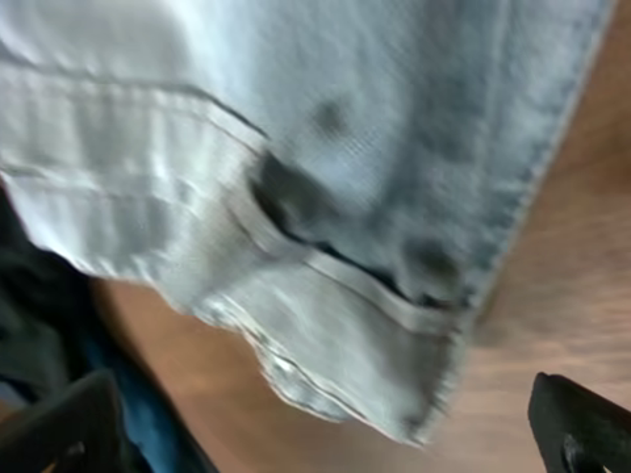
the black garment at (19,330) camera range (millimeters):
342
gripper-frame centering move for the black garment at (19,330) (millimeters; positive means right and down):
[-258, 141]
